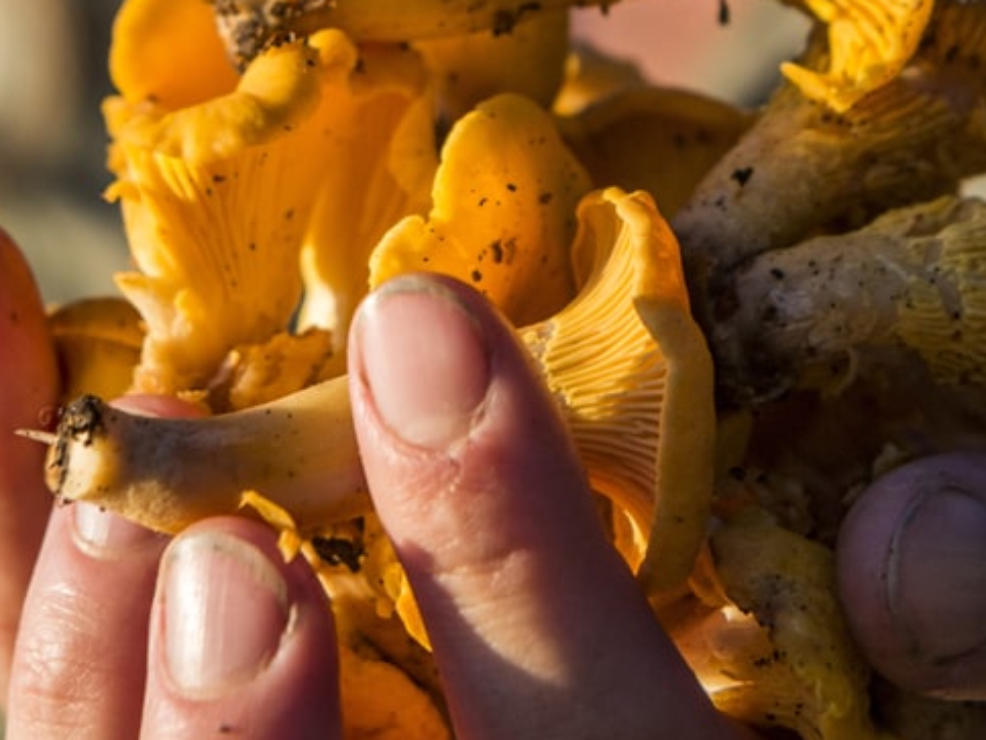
Input: the mushroom stem at x=212, y=459, width
Output: 0.9 cm
Input: wondering how long the yellow mushroom at x=579, y=355 is
Output: 6.2 cm
Input: Width across the yellow mushroom at x=579, y=355, please.
Output: 3.6 cm
Input: Need to know how long the mushroom cap at x=634, y=384 is before moving on.
Output: 3.8 cm
